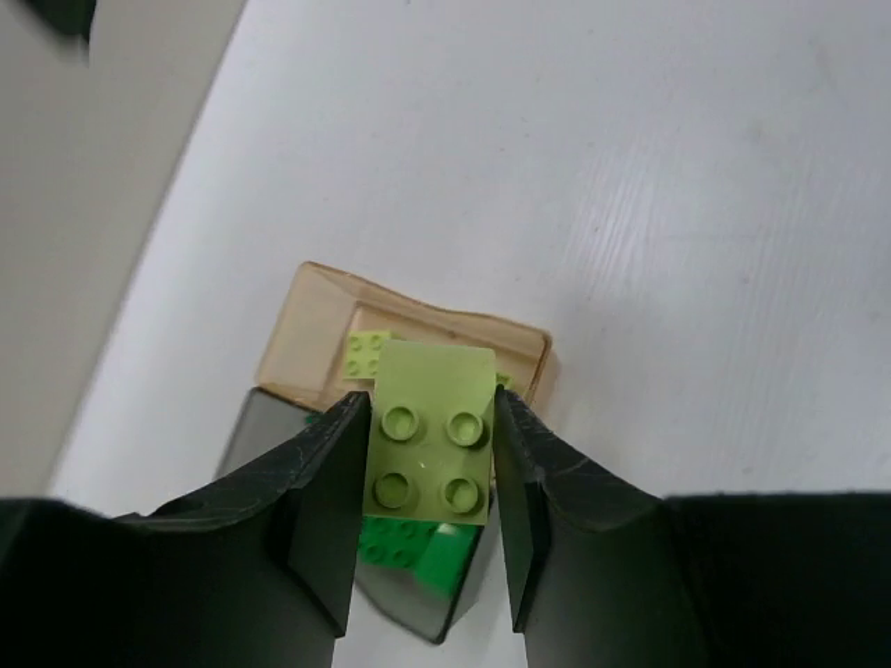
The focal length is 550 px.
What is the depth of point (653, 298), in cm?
31.8
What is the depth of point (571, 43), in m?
0.371
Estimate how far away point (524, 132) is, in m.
0.369
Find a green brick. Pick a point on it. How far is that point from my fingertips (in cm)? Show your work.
Where the fingertips would meet: at (428, 401), depth: about 14.9 cm
Green brick: at (428, 472), depth: about 13.2 cm
Forward = object depth - fingertip depth = 13.2 - 14.9 = -1.7 cm
Right of the fingertips: about 0.1 cm
Down from the fingertips: about 1.5 cm
Straight-line distance = sqrt(forward^2 + right^2 + down^2) = sqrt((-1.7)^2 + 0.1^2 + 1.5^2) = 2.3 cm
